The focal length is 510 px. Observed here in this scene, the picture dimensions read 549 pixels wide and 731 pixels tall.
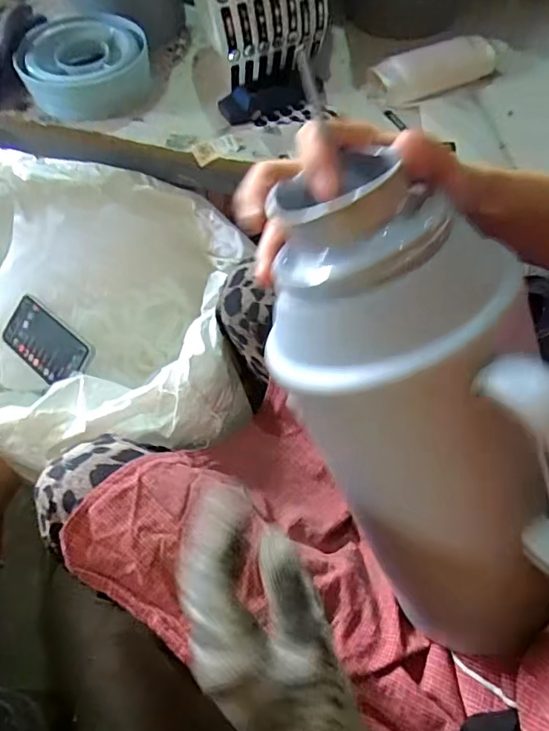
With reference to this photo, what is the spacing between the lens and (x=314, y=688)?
0.803 feet

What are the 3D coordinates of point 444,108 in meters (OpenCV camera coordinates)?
(0.197, -0.297, 0.584)

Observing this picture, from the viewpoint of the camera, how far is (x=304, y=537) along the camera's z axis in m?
0.51

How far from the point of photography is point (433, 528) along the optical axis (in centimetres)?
31.1

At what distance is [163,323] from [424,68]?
17.76 inches

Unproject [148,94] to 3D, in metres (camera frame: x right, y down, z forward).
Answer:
(-0.157, -0.339, 0.643)

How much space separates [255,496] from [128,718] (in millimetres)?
467

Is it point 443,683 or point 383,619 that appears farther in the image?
point 383,619

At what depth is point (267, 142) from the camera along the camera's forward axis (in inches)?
23.30

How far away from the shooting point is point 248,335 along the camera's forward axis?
537 millimetres

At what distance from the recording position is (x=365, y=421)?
290 mm

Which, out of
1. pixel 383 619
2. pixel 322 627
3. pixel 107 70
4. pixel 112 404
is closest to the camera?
pixel 322 627

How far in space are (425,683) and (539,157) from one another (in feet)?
1.87

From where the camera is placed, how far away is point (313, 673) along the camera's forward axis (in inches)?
9.72

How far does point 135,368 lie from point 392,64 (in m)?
0.49

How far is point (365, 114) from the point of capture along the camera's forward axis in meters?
0.62

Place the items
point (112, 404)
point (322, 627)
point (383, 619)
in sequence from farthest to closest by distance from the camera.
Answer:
1. point (112, 404)
2. point (383, 619)
3. point (322, 627)

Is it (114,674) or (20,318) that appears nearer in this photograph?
(20,318)

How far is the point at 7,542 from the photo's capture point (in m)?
0.88

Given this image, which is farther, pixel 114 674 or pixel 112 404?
pixel 114 674

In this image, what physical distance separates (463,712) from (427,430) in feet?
0.79

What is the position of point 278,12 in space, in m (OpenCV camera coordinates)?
(0.005, -0.398, 0.575)

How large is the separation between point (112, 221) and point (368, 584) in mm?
608
